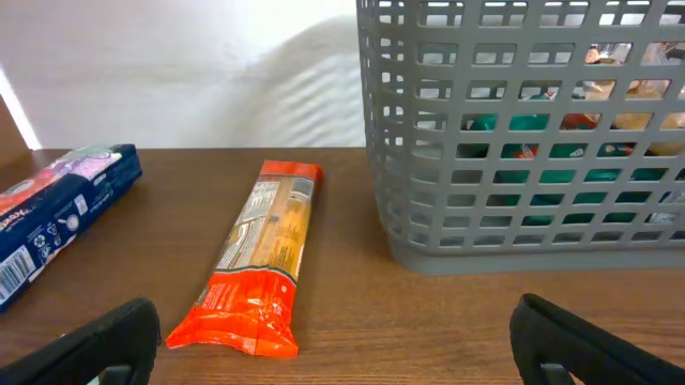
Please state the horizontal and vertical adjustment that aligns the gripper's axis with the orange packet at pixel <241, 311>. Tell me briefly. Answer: Go 77 millimeters to the left and 125 millimeters down.
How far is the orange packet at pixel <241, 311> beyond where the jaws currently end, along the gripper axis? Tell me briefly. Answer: Roughly 127 millimeters ahead of the tips.
